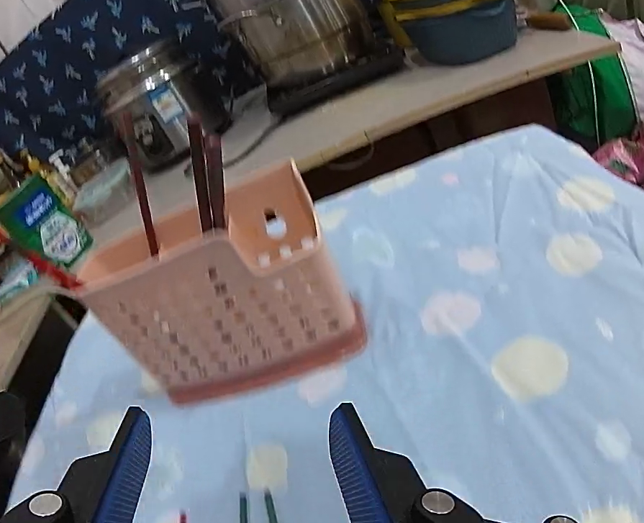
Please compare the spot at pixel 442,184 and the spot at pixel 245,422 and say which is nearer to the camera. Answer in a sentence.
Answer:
That's the spot at pixel 245,422.
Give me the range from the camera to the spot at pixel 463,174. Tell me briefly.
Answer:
48.9 cm or so.
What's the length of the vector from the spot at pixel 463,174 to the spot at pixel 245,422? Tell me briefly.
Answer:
roughly 35.5 cm
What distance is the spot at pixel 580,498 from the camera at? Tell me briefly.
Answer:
Roughly 19.1 cm.
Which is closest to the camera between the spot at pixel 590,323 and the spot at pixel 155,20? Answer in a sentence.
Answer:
The spot at pixel 590,323 is closer to the camera.
